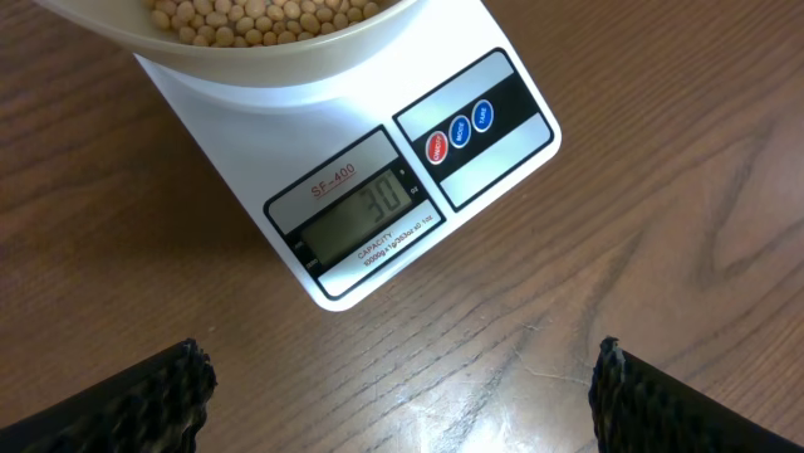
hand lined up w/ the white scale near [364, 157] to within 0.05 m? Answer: Yes.
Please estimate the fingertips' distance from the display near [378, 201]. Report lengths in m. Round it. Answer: 0.11 m.
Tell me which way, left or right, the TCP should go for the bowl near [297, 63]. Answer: Left.
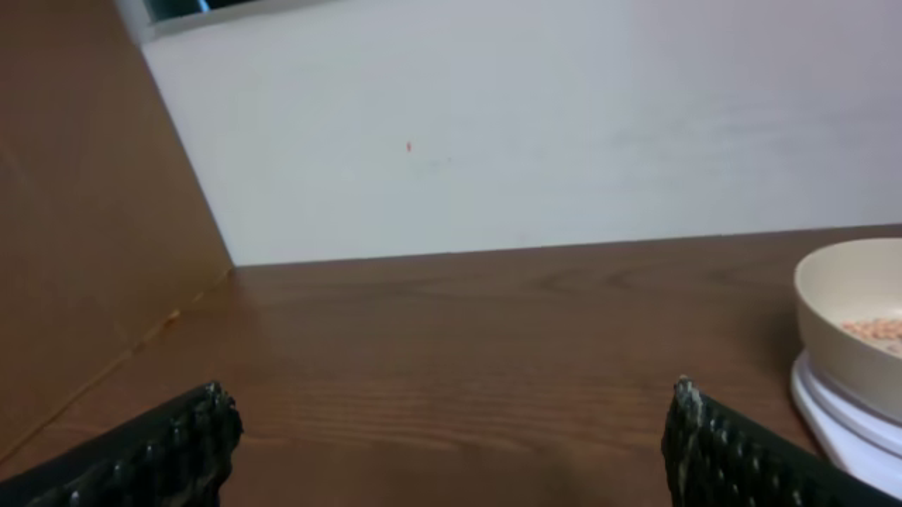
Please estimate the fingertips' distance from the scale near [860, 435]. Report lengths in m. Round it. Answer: 0.35 m.
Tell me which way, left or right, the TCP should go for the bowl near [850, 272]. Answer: Right.
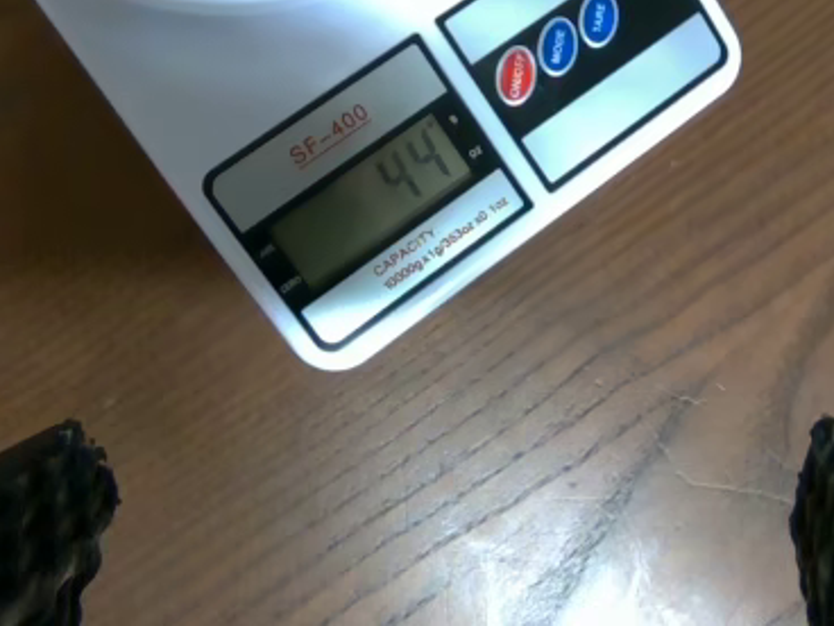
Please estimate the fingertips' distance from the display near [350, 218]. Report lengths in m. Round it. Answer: 0.10 m.
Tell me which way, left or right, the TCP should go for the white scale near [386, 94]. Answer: Left.
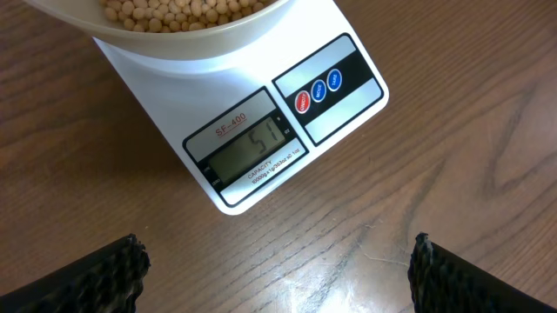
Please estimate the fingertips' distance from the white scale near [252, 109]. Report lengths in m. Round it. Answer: 0.12 m.
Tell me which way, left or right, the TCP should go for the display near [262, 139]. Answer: Left.
